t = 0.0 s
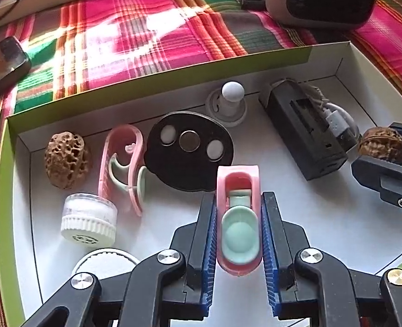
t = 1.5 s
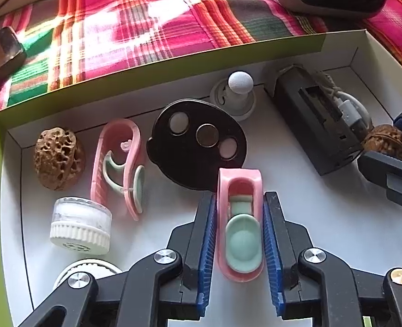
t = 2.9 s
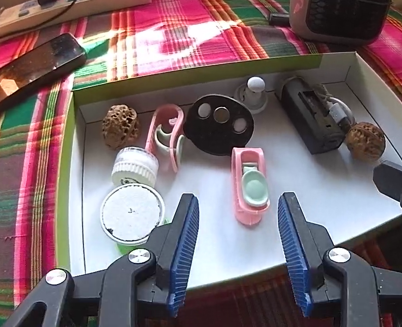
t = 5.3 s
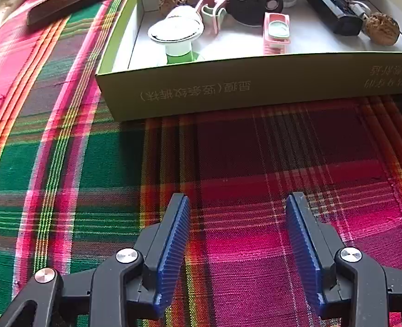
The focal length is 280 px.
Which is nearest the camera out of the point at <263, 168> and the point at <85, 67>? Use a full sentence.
Of the point at <263, 168> and the point at <85, 67>, the lower depth value goes to the point at <263, 168>.
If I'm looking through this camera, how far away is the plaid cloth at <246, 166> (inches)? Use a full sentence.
Relative to the camera, the plaid cloth at <246, 166> sits at a depth of 5.6 inches.
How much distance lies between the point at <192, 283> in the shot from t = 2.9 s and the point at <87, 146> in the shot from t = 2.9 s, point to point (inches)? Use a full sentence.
Between the point at <192, 283> in the shot from t = 2.9 s and the point at <87, 146> in the shot from t = 2.9 s, the distance is 4.9 inches.
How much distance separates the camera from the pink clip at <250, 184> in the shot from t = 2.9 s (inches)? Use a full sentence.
Measured from the camera, the pink clip at <250, 184> in the shot from t = 2.9 s is 6.2 inches away.
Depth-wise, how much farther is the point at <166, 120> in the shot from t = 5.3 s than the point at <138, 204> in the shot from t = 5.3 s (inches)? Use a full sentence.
The offset in depth of the point at <166, 120> in the shot from t = 5.3 s relative to the point at <138, 204> in the shot from t = 5.3 s is 1.0 inches.
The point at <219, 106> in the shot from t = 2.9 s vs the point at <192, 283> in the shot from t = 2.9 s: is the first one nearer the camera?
no
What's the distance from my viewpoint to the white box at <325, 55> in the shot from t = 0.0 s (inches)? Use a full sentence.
The white box at <325, 55> in the shot from t = 0.0 s sits 7.2 inches from the camera.
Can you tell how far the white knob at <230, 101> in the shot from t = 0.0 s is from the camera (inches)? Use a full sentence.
The white knob at <230, 101> in the shot from t = 0.0 s is at a depth of 6.0 inches.
